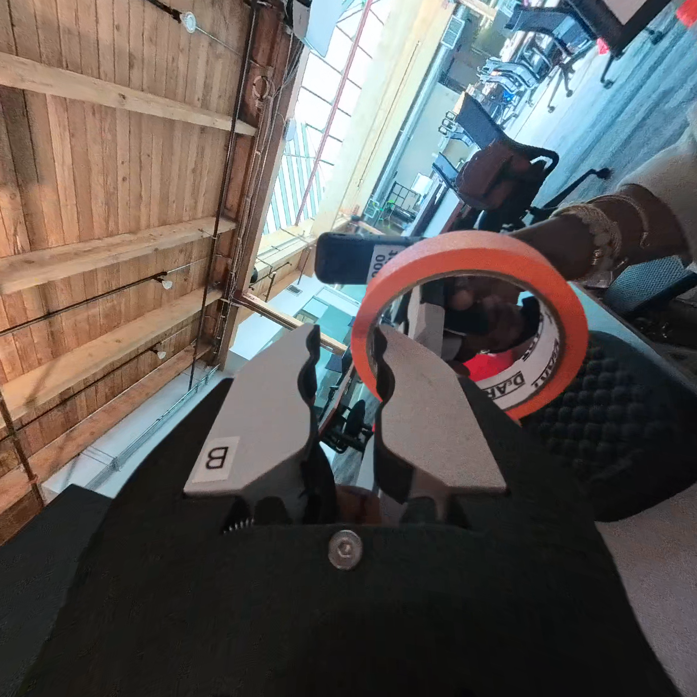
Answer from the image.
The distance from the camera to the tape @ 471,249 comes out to 10 centimeters.
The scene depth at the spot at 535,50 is 311 centimeters.
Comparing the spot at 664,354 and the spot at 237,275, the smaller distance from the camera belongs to the spot at 664,354.
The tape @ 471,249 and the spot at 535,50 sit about 476 centimeters from each other.
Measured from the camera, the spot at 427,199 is 275 centimeters away.
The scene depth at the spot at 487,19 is 454 centimeters.
